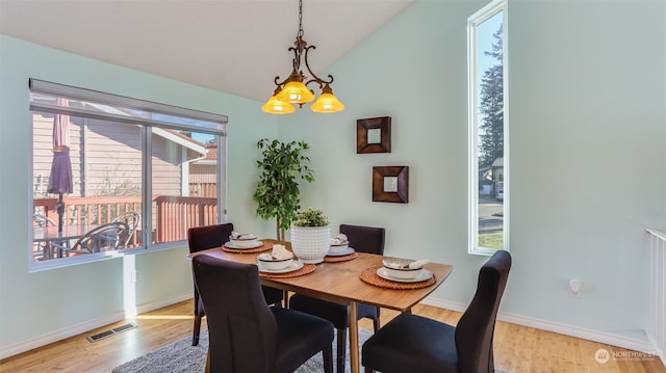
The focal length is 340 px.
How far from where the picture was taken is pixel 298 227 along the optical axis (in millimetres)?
1946

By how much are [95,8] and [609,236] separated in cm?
409

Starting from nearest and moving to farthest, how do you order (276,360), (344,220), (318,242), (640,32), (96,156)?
(276,360), (318,242), (640,32), (96,156), (344,220)

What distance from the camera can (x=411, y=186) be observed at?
3.49 metres

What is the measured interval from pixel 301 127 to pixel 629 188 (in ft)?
10.6

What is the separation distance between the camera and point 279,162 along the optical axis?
396cm

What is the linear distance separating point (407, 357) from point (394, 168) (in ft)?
7.40

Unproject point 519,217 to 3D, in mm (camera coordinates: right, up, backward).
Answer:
(1616, -270, -2934)

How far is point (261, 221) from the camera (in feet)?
14.4

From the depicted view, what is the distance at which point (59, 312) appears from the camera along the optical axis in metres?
2.62

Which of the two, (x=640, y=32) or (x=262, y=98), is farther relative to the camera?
(x=262, y=98)

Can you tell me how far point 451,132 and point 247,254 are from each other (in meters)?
2.20

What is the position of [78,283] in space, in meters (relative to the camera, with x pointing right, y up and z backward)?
(-2.05, -0.78, -2.73)

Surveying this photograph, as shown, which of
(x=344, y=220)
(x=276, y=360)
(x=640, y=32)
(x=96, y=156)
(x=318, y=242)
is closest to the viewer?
(x=276, y=360)

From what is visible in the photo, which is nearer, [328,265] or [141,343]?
[328,265]

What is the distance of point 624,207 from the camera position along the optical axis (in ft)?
8.23

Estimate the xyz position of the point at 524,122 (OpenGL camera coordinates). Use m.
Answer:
(1.64, 0.55, -2.90)

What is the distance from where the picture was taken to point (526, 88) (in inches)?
114

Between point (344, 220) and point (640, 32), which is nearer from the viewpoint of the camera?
point (640, 32)

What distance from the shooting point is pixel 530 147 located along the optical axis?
2875 millimetres

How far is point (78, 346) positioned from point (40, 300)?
444mm

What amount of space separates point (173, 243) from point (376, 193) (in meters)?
2.18

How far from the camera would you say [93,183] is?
2.92 meters
